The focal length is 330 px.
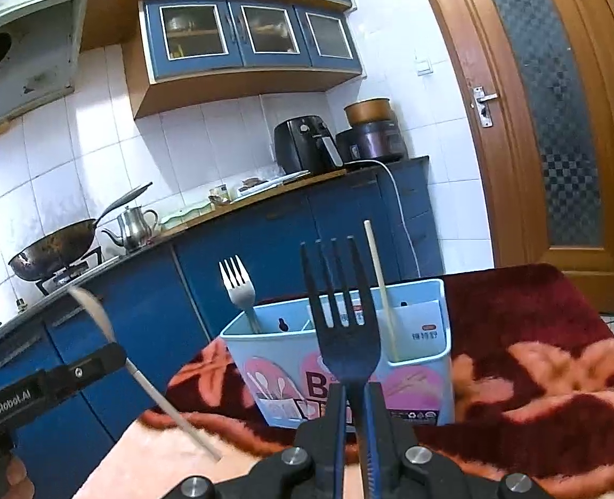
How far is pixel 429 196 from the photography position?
1571 mm

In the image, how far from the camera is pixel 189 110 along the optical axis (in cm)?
131.2

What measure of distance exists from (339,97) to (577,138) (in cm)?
126.7

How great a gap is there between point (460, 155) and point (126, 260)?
1399 mm

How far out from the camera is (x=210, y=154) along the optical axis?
4.520 feet

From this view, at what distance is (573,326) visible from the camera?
260 mm

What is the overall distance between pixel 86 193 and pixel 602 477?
1.455 metres

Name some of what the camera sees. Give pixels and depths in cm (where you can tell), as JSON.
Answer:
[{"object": "dark fork", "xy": [350, 355]}, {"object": "single chopstick", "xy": [382, 291], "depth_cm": 26.5}, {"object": "light blue utensil box", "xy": [404, 383], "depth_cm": 21.9}, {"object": "silver fork", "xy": [240, 287], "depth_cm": 32.4}]

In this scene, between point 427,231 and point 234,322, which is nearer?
point 234,322

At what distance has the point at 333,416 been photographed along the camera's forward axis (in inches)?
3.61

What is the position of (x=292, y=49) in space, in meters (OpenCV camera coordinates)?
(-0.093, -0.907, 1.278)

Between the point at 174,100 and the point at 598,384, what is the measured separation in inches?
57.97

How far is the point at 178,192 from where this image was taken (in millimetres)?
1285

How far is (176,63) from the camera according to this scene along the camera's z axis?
0.965m

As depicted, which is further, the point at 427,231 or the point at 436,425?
the point at 427,231

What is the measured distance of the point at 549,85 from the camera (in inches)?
35.92

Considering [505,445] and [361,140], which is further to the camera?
[361,140]

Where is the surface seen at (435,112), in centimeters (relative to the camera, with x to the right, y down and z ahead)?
(58.2, -68.2, 139.1)
